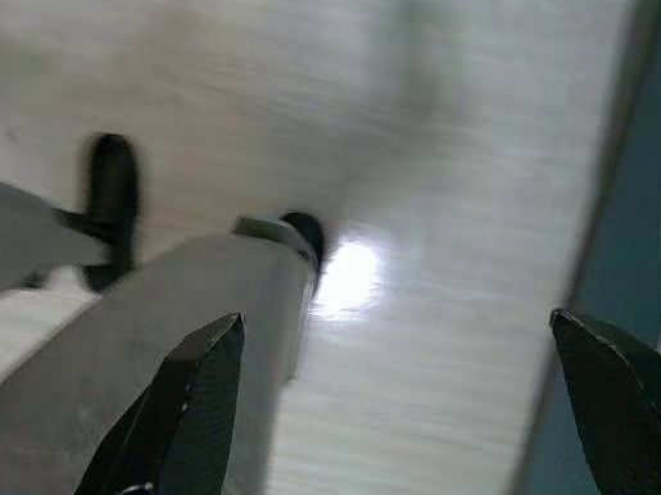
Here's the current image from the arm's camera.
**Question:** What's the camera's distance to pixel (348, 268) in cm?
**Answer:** About 61.3 cm

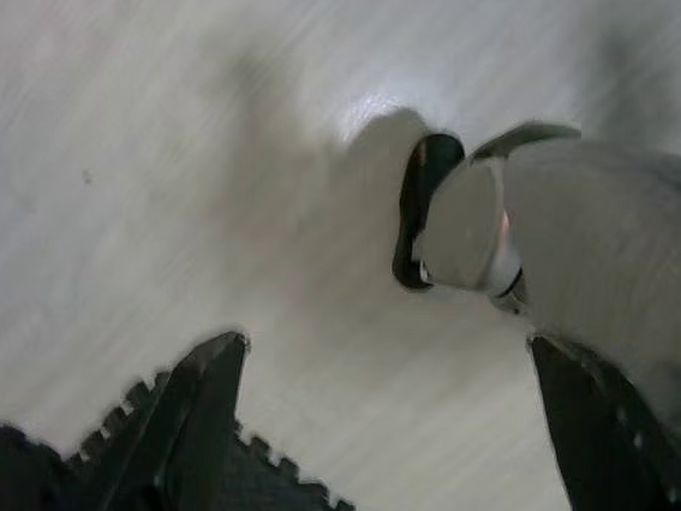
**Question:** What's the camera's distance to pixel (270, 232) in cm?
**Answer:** About 59.4 cm

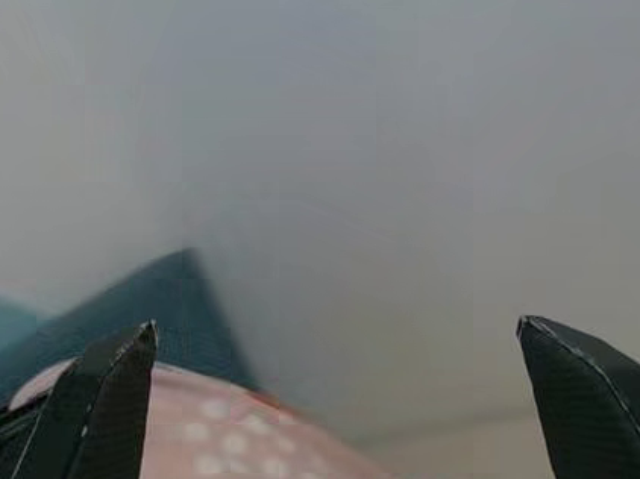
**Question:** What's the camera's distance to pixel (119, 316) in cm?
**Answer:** About 85.3 cm

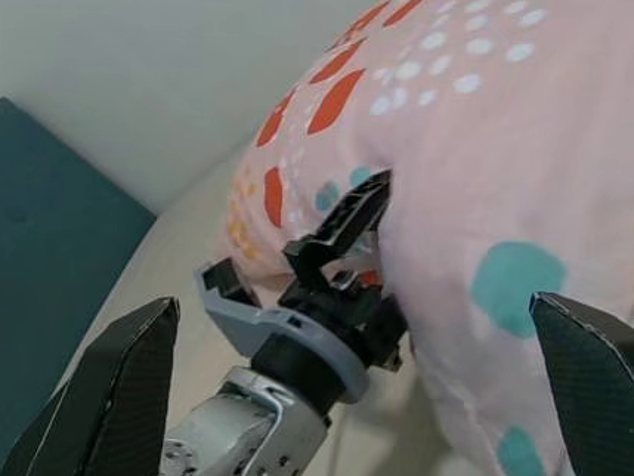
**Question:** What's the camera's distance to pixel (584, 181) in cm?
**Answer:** About 21.6 cm

